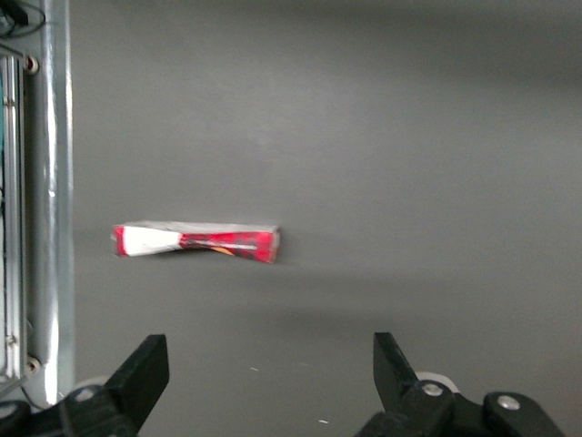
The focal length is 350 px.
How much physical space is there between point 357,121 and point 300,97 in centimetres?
9.4

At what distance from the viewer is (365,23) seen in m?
0.521

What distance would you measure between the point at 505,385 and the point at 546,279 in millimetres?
189

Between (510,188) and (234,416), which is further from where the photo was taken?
(234,416)

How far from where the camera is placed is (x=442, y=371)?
0.585m

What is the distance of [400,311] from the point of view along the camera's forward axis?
57.4cm

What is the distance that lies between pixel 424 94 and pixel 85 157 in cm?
53.3

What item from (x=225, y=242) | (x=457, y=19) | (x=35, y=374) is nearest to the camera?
(x=225, y=242)

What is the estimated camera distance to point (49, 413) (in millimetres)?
105

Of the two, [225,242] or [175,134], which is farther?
[175,134]

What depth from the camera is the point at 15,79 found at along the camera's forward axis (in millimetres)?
523

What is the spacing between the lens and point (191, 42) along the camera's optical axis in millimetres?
529

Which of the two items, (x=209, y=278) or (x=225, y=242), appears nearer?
(x=225, y=242)

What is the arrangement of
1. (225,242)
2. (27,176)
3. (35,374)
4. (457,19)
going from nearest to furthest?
(225,242), (457,19), (27,176), (35,374)

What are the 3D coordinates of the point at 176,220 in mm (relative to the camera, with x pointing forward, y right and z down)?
(562, -186, -4)

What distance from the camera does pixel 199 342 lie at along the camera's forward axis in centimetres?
58.7

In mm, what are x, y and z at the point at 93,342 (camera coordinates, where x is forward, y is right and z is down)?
(590, -338, 201)

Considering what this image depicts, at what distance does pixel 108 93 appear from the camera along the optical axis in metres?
0.540

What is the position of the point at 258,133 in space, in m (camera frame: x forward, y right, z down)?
(0.543, -0.054, -0.138)

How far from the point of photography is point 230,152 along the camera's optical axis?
1.797 ft

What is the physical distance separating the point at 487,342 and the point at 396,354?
0.554 meters

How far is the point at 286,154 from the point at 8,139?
418mm

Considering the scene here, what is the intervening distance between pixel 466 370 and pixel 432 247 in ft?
0.721
